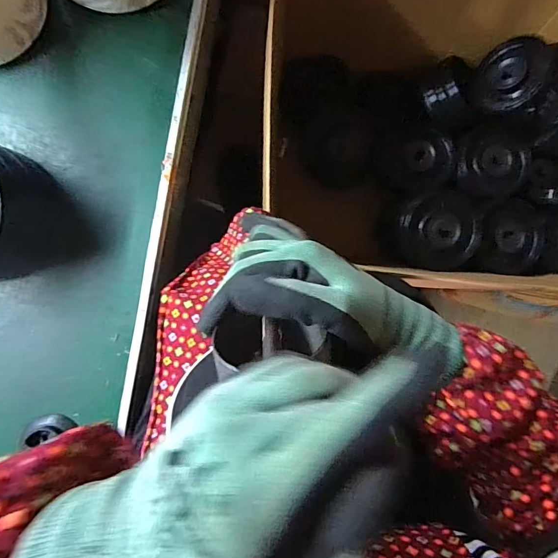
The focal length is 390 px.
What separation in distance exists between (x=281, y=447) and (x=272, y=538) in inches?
1.03

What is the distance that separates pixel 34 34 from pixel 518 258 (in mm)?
832

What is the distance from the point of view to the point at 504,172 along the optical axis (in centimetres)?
76.4

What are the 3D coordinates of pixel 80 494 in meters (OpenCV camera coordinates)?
(-0.088, 0.099, 0.201)

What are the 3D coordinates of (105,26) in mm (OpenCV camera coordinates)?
(-193, -290, 479)

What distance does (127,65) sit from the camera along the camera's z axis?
1.586ft

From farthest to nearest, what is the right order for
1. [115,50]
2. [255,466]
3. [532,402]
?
[115,50], [532,402], [255,466]

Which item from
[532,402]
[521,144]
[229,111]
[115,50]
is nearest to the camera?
[532,402]

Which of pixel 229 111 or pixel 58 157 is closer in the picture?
pixel 58 157

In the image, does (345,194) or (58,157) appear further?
(345,194)

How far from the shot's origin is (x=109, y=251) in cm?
50.2

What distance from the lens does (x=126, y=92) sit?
48.3cm

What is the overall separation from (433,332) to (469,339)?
0.033 metres

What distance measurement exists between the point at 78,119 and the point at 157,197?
0.407 ft

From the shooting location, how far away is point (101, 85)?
484 millimetres

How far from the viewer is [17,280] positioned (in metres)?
0.502

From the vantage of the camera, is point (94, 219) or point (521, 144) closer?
point (94, 219)

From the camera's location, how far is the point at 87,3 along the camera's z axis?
468mm

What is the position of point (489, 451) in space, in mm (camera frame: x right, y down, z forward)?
(157, 128, 274)

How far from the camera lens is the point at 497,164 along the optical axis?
76.2cm

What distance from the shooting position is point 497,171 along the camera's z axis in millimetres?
761

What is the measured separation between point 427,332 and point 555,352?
148.5 centimetres

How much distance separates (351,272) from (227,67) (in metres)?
0.786
